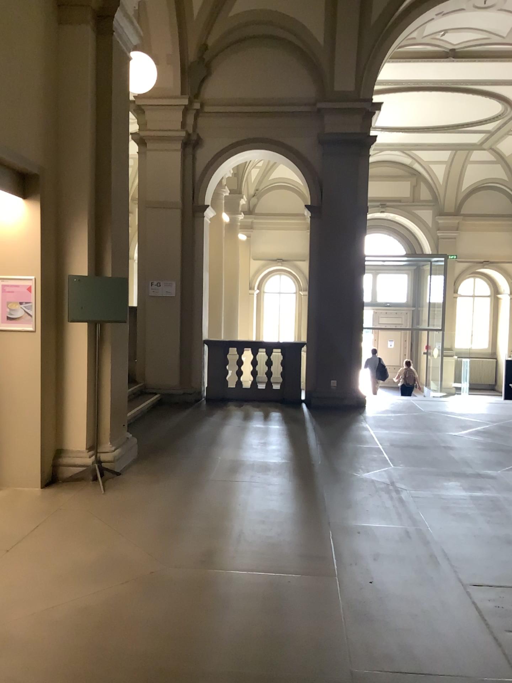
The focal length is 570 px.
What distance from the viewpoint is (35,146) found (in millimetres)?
4727

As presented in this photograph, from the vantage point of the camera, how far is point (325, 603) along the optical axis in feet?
9.88

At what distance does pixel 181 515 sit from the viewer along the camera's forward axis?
4.22 meters

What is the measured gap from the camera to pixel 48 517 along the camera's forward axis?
4121mm

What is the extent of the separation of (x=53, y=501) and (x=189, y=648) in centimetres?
232

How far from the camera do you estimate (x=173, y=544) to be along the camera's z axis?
3697 mm

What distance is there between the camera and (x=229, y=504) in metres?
4.47

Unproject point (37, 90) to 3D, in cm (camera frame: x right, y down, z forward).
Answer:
(-181, -202, 473)

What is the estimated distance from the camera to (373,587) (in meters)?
3.19

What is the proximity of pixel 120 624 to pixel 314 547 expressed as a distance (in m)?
1.41

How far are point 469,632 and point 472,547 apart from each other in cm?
105

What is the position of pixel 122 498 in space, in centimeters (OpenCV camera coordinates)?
(-106, 132, 455)

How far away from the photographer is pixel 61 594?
303 centimetres

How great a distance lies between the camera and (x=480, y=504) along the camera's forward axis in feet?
15.0

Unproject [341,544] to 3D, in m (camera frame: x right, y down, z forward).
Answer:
(0.57, 1.39, 3.77)
